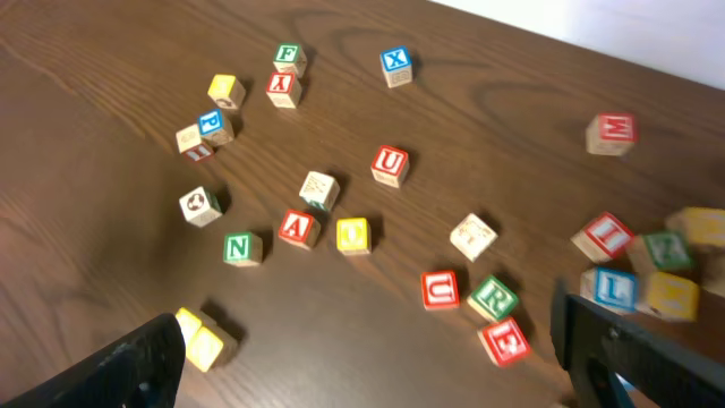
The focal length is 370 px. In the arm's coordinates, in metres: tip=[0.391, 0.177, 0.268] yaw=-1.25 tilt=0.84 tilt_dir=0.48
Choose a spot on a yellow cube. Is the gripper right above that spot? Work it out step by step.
Yellow cube: pixel (671, 290)
Spot straight below the gripper: (408, 353)
Offset right in the picture ≈ 0.216 m
Offset up in the picture ≈ 0.048 m
Picture right, in the arm's axes = (cos(yaw), sin(yaw)) = (cos(-1.25), sin(-1.25)) = (0.315, -0.949)
Picture up, in the arm's axes = (-sin(yaw), cos(yaw)) = (0.949, 0.315)
Move = offset right · picture right + offset up · picture up = 0.216 · (0.315, -0.949) + 0.048 · (0.949, 0.315) = (0.114, -0.190) m
Target = tip + move = (0.391, 0.177) + (0.114, -0.190) = (0.505, -0.013) m
Length of the move = √(0.114² + (-0.190)²) = 0.222 m
Lined up (within 0.02 m)? 0.222 ≥ 0.02, so no
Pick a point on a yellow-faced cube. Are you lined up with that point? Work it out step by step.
Yellow-faced cube: pixel (354, 227)
Spot straight below the gripper: (408, 353)
Offset right in the picture ≈ -0.047 m
Offset up in the picture ≈ 0.115 m
Picture right, in the arm's axes = (cos(yaw), sin(yaw)) = (cos(-1.25), sin(-1.25)) = (0.315, -0.949)
Picture up, in the arm's axes = (-sin(yaw), cos(yaw)) = (0.949, 0.315)
Move = offset right · picture right + offset up · picture up = -0.047 · (0.315, -0.949) + 0.115 · (0.949, 0.315) = (0.094, 0.081) m
Target = tip + move = (0.391, 0.177) + (0.094, 0.081) = (0.485, 0.258) m
Length of the move = √(0.094² + 0.081²) = 0.124 m
Lined up (within 0.02 m)? 0.124 ≥ 0.02, so no
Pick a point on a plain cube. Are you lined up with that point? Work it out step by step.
Plain cube: pixel (321, 187)
Spot straight below the gripper: (408, 353)
Offset right in the picture ≈ -0.082 m
Offset up in the picture ≈ 0.159 m
Picture right, in the arm's axes = (cos(yaw), sin(yaw)) = (cos(-1.25), sin(-1.25)) = (0.315, -0.949)
Picture up, in the arm's axes = (-sin(yaw), cos(yaw)) = (0.949, 0.315)
Move = offset right · picture right + offset up · picture up = -0.082 · (0.315, -0.949) + 0.159 · (0.949, 0.315) = (0.125, 0.128) m
Target = tip + move = (0.391, 0.177) + (0.125, 0.128) = (0.516, 0.305) m
Length of the move = √(0.125² + 0.128²) = 0.179 m
Lined up (within 0.02 m)? 0.179 ≥ 0.02, so no
